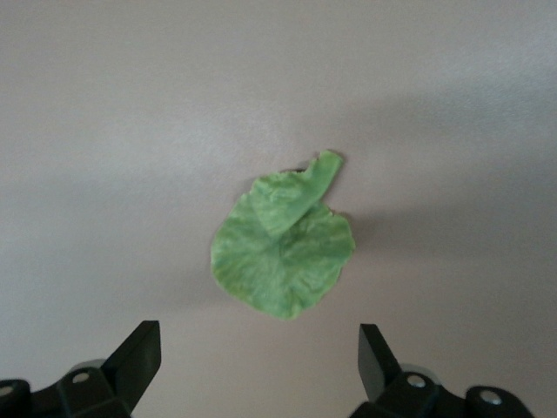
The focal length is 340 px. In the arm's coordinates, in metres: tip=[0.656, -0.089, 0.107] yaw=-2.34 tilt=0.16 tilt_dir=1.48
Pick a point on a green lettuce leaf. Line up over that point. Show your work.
Green lettuce leaf: at (281, 248)
Spot straight below the gripper: (285, 265)
Error right in the image ~ -0.003 m
Error up in the image ~ 0.014 m
Image right, in the arm's axes = (cos(yaw), sin(yaw)) = (cos(-2.34), sin(-2.34)) = (-0.696, -0.718)
Image up, in the arm's axes = (-sin(yaw), cos(yaw)) = (0.718, -0.696)
Move = error right * image right + error up * image up = -0.003 * (-0.696, -0.718) + 0.014 * (0.718, -0.696) = (0.012, -0.008) m
Target = tip + move = (0.656, -0.089) + (0.012, -0.008) = (0.668, -0.097) m
Length of the move = sqrt(0.012**2 + (-0.008)**2) = 0.014 m
Lined up before moving (within 0.02 m)? 0.014 < 0.02, so yes
